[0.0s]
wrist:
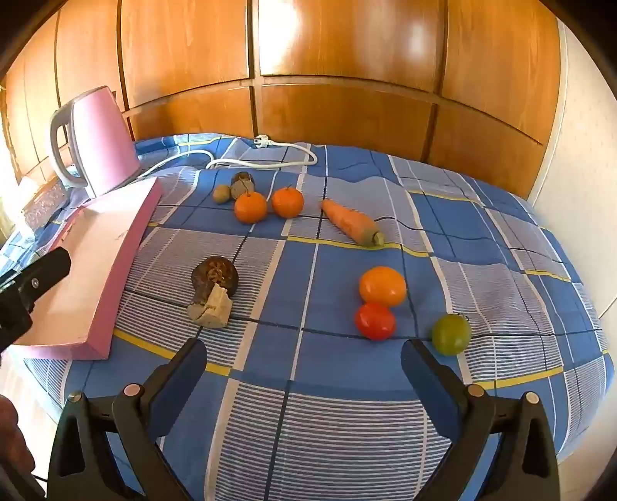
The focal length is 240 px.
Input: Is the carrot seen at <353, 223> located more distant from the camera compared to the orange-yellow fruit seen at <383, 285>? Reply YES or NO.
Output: YES
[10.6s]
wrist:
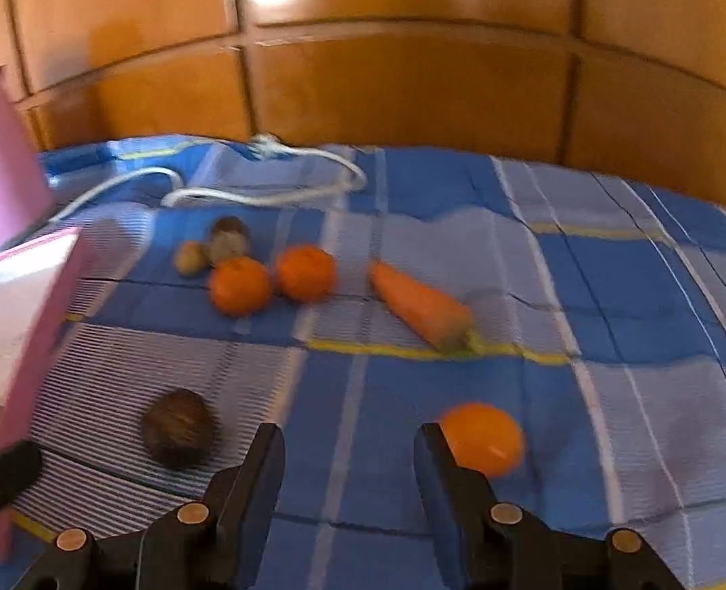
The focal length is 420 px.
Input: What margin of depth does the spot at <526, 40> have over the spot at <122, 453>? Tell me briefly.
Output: 208 mm behind.
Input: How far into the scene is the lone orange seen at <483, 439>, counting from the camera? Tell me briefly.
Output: Approximately 163 mm.
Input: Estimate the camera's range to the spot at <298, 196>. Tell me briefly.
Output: Roughly 346 mm from the viewpoint.
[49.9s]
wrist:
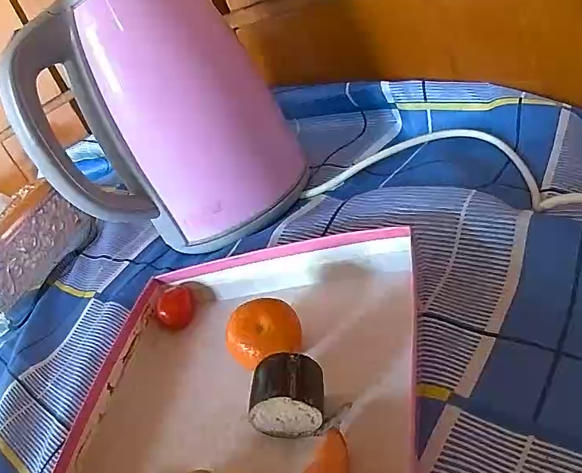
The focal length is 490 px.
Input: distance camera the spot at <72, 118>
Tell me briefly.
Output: I'd estimate 797 mm.
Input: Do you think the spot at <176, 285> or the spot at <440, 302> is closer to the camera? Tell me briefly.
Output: The spot at <440, 302>, by the look of it.
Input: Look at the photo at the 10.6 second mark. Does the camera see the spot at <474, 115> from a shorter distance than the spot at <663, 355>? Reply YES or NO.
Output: NO
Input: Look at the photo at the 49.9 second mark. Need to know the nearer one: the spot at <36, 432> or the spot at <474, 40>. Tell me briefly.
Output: The spot at <36, 432> is nearer the lens.
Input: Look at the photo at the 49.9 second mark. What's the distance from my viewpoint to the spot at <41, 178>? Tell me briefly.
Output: 550 mm or so.
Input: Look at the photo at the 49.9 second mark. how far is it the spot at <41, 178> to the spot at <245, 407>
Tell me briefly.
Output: Estimated: 449 mm.
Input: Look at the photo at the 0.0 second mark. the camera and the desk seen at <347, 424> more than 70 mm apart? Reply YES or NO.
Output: YES
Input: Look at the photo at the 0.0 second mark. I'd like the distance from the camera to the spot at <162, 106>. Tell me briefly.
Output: Estimated at 408 mm.
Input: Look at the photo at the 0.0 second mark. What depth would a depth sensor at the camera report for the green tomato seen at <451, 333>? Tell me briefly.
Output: I'd estimate 145 mm.
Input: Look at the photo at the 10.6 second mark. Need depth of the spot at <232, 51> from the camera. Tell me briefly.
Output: Looks like 423 mm.
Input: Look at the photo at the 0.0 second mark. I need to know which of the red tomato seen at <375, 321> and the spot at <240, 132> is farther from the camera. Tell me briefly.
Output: The spot at <240, 132> is deeper.
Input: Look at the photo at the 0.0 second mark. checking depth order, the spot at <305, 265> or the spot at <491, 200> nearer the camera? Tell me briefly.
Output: The spot at <305, 265> is closest.
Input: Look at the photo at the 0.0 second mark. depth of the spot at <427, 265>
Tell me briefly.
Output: About 227 mm.
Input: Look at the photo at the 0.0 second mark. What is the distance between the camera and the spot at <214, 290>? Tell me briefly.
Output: Approximately 166 mm.
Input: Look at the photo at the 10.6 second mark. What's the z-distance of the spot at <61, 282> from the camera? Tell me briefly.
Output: 259 mm.
